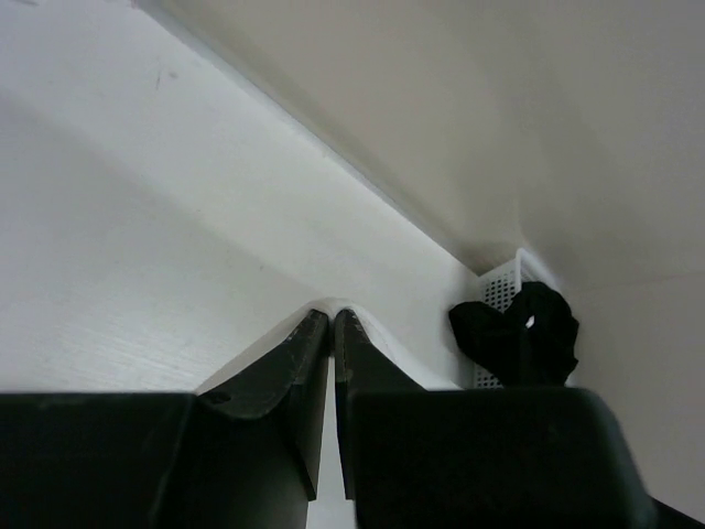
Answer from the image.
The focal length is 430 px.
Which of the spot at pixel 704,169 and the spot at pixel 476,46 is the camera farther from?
Farther: the spot at pixel 704,169

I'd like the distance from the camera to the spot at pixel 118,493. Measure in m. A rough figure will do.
0.03 meters, roughly.

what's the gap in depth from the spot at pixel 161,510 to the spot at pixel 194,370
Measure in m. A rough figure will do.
My estimate is 0.37 meters.

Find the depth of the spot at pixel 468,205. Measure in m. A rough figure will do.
About 0.71 meters from the camera.

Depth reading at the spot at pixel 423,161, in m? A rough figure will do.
About 0.63 meters.

